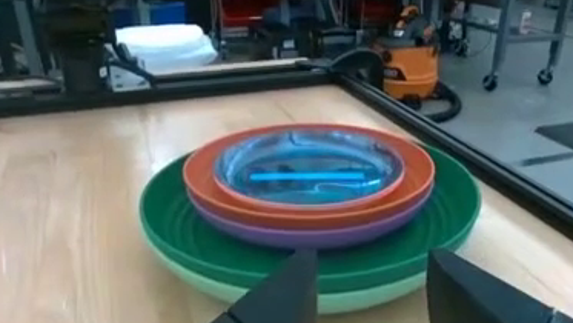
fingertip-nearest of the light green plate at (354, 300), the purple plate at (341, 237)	light green plate
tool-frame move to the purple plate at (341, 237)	right: 0.3 cm, down: 9.7 cm, forward: 20.5 cm
